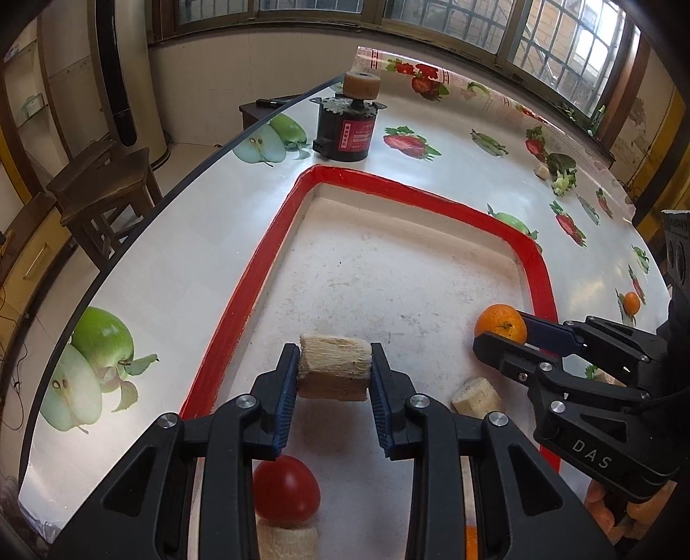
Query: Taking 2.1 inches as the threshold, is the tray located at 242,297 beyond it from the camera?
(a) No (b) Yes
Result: b
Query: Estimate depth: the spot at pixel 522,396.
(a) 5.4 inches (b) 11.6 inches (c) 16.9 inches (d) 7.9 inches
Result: a
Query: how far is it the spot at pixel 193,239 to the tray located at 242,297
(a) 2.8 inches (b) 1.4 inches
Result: a
